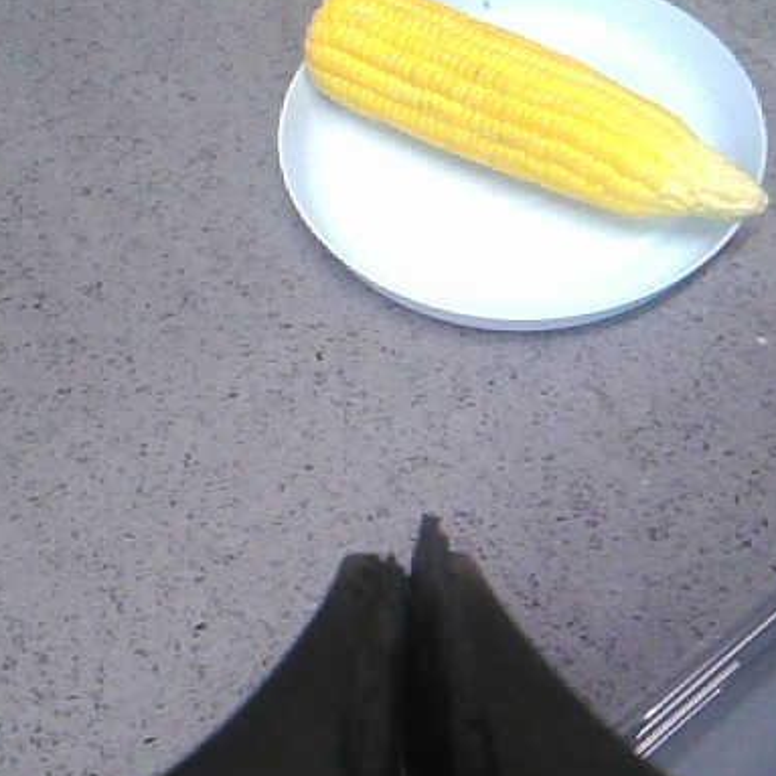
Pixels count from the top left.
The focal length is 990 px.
distance from the corn near (462, 84) to the plate near (473, 246): 2.3 inches
the corn camera depth: 14.1 inches
the corn estimated length: 7.0 inches
